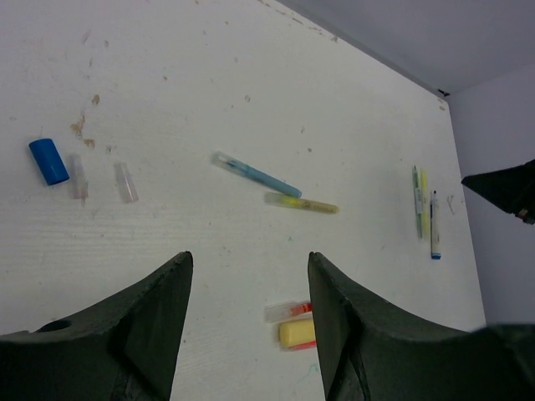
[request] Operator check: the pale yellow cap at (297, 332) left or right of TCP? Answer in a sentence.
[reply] It's right for the pale yellow cap at (297, 332).
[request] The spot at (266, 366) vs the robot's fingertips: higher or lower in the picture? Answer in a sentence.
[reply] In the picture, the spot at (266, 366) appears lower than the robot's fingertips.
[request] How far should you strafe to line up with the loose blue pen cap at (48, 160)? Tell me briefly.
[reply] About 14.8 cm left.
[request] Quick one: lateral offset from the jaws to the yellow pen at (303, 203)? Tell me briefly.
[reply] Maybe 4.6 cm right.
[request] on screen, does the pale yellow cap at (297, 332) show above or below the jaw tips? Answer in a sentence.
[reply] The pale yellow cap at (297, 332) appears below the jaw tips in the picture.
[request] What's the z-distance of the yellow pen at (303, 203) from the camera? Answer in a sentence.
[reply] It's 39.5 cm away.
